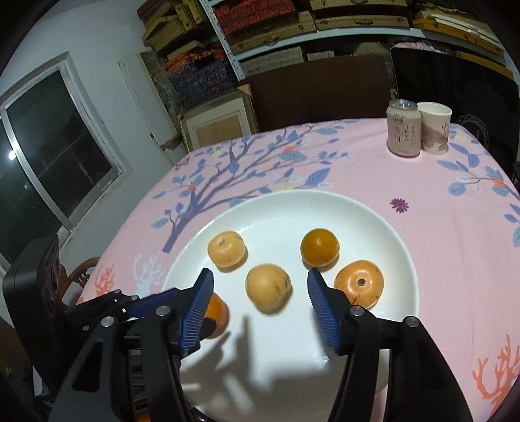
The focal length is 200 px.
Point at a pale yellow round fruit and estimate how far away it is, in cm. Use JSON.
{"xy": [268, 284], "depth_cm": 15.9}
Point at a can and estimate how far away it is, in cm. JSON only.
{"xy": [403, 115], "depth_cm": 22.3}
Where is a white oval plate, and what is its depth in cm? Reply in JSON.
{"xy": [271, 368], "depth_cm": 14.1}
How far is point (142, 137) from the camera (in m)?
1.185
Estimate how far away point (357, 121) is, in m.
0.397
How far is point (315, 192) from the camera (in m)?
0.233
